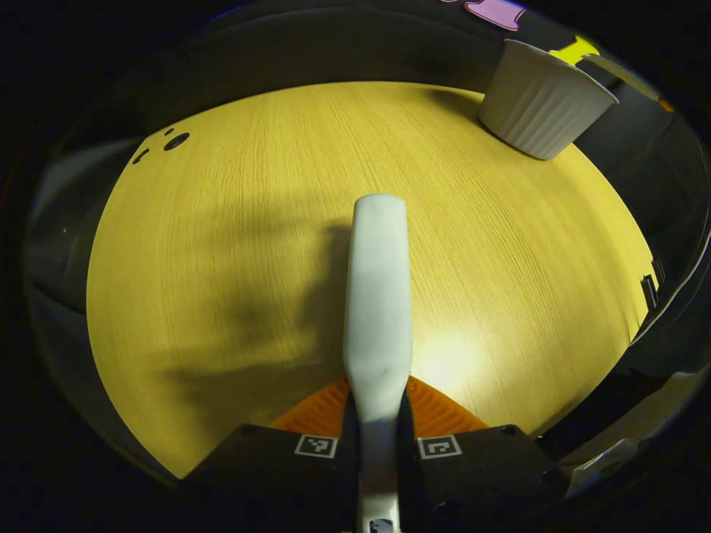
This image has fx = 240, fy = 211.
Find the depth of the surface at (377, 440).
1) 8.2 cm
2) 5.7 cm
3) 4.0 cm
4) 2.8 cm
1

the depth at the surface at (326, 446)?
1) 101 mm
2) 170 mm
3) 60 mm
3

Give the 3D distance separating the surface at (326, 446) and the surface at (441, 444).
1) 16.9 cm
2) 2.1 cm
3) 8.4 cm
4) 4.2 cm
4

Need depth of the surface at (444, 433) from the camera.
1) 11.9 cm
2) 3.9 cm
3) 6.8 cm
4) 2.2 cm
3

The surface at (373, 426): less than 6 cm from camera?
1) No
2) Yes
1

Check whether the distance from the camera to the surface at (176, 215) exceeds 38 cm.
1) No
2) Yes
1

